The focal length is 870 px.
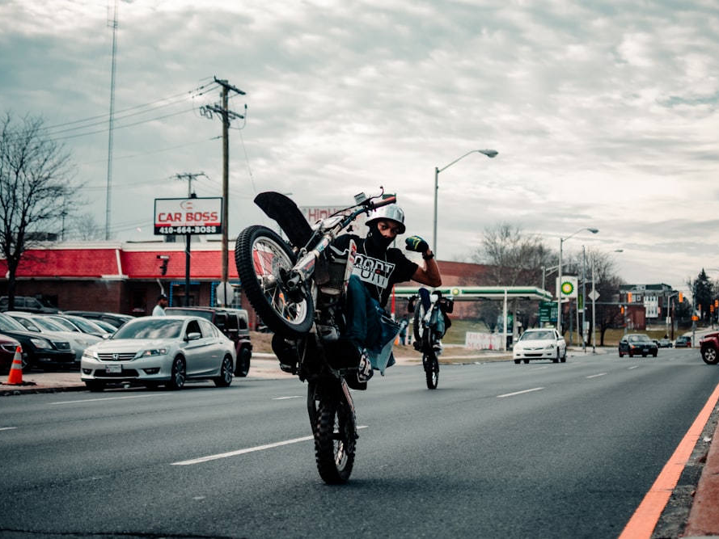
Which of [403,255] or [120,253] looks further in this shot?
[120,253]

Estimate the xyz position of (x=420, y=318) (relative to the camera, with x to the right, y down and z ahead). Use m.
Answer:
(1.16, 0.93, 16.55)

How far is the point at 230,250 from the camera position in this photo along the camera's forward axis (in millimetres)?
56489

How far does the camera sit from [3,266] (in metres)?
55.3

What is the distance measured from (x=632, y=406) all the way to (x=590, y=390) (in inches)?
147

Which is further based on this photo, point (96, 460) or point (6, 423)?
point (6, 423)

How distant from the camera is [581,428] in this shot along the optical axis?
10.3 metres

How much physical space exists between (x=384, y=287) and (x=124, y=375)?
11662 millimetres

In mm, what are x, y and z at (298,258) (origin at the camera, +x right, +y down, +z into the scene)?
(-428, -74, 6142)

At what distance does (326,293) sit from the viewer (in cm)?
602

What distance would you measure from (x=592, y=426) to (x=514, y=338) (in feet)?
204

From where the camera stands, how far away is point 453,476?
6.78m

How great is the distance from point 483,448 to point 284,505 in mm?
3326

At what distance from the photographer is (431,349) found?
1659 centimetres

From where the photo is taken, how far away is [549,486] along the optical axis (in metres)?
6.37

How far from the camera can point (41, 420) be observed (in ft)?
35.7

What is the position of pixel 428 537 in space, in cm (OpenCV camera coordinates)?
(37, 145, 473)

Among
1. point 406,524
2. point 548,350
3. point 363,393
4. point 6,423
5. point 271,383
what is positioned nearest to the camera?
point 406,524

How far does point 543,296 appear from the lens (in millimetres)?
67316

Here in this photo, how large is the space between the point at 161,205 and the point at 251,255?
4488cm

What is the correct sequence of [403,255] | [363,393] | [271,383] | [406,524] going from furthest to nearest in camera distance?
1. [271,383]
2. [363,393]
3. [403,255]
4. [406,524]

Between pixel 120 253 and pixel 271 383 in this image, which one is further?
pixel 120 253

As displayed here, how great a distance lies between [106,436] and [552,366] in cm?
2576
